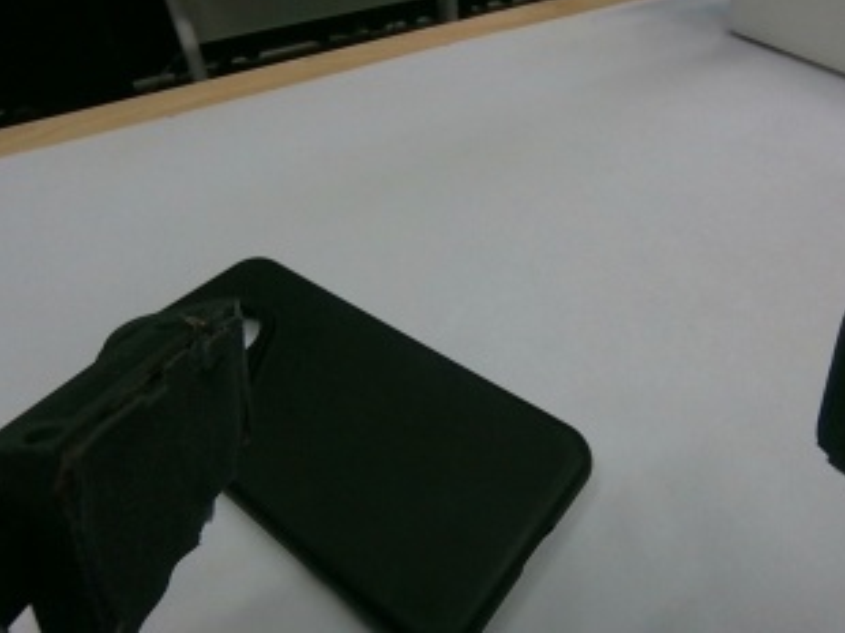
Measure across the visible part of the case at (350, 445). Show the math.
Real span: about 7.8 cm
Edges: (293, 549), (410, 339)
Span in the image = sqrt((410 - 293)^2 + (549 - 339)^2) = 240 px
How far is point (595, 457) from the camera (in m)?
0.182
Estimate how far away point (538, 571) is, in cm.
15.7
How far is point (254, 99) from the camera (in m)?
0.372
